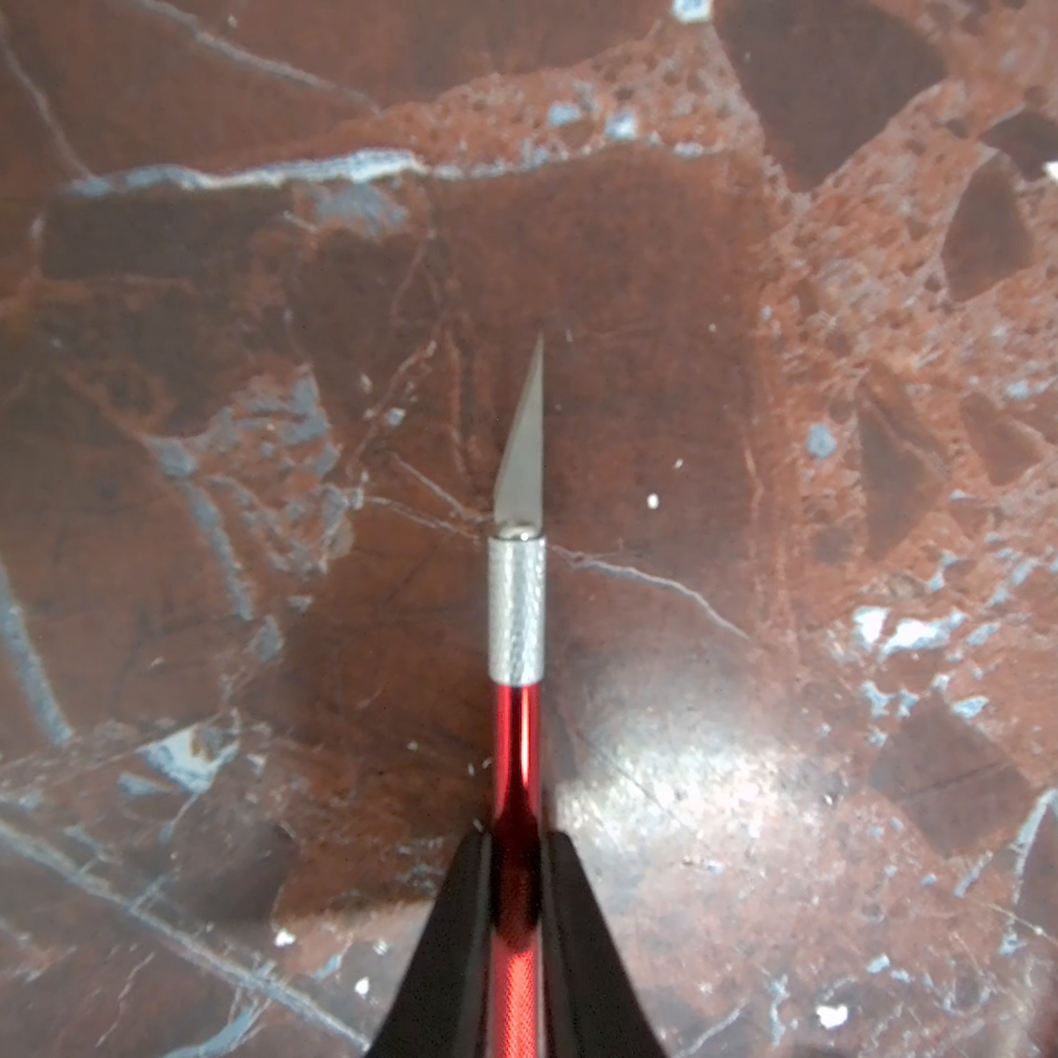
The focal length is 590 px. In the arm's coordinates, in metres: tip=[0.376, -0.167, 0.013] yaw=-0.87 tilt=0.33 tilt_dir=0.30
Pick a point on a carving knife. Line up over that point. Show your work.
Carving knife: at (516, 733)
Going straight down, the gripper lands at: (514, 862)
Gap right in the picture ≈ -0.001 m
Gap up in the picture ≈ 0.023 m
Picture right, in the arm's axes = (cos(yaw), sin(yaw)) = (cos(-0.87), sin(-0.87)) = (0.645, -0.764)
Picture up, in the arm's axes = (-sin(yaw), cos(yaw)) = (0.764, 0.645)
Move = gap right × picture right + gap up × picture up = -0.001 × (0.645, -0.764) + 0.023 × (0.764, 0.645) = (0.017, 0.016) m
Goal = tip + move = (0.376, -0.167) + (0.017, 0.016) = (0.393, -0.151) m
Length of the move = √(0.017² + 0.016²) = 0.023 m
Already lined up (within 0.02 m)? 0.023 ≥ 0.02, so no
